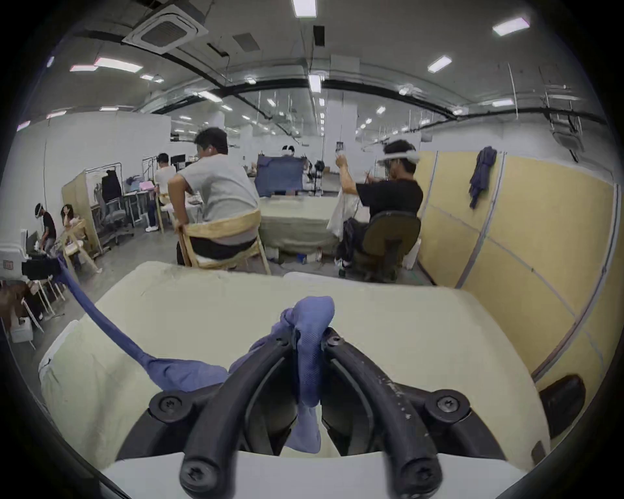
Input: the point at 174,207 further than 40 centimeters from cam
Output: yep
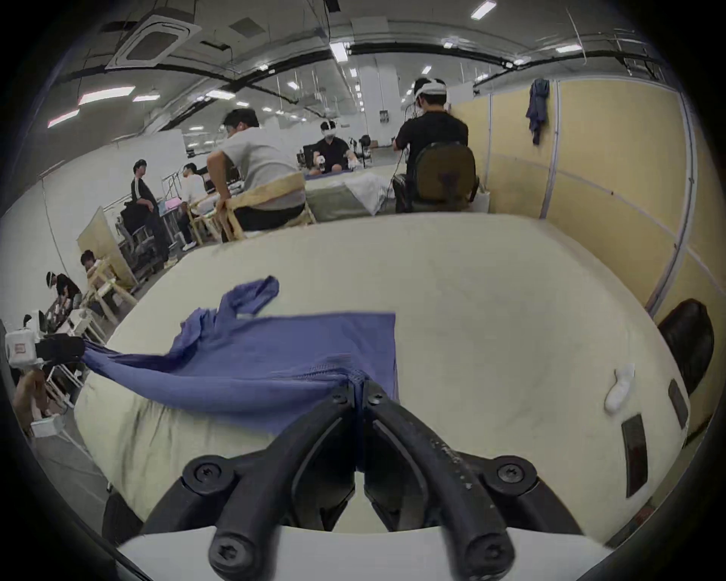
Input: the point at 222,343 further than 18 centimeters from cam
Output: yep
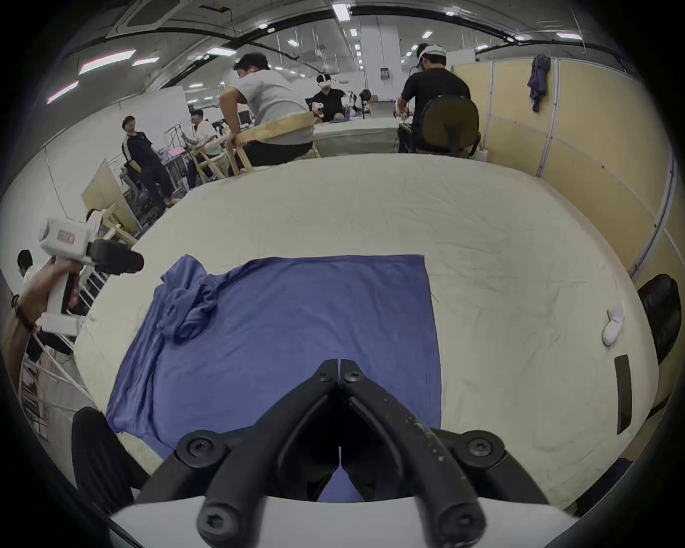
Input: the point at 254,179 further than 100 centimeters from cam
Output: nope
